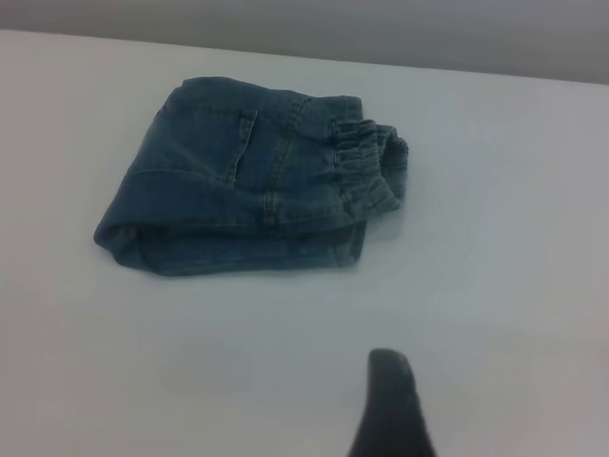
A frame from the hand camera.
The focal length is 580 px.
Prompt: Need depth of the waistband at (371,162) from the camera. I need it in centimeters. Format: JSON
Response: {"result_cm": 55.1}

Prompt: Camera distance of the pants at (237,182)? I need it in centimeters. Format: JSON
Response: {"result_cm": 55.0}

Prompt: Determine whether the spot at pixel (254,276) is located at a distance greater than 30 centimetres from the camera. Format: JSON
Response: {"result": true}

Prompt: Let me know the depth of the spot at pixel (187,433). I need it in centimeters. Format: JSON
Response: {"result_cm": 42.7}

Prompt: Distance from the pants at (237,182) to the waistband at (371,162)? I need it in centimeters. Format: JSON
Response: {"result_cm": 12.9}

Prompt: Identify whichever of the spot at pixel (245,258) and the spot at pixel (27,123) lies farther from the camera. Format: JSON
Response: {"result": "spot at pixel (27,123)"}

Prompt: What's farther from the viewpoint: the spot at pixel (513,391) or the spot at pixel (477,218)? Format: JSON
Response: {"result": "spot at pixel (477,218)"}

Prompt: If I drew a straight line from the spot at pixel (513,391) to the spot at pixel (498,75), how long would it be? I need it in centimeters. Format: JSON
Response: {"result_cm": 43.0}

